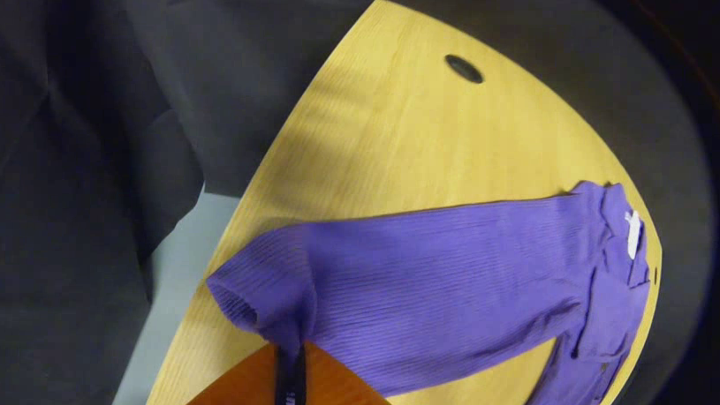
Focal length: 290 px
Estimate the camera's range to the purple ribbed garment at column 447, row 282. 18.9 cm.
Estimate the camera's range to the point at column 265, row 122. 56.6 cm.
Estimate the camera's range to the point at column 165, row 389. 9.9 cm.
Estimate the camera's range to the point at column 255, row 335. 13.1 cm.
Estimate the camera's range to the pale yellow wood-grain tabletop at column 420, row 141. 22.8 cm.
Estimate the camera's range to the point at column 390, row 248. 18.0 cm.
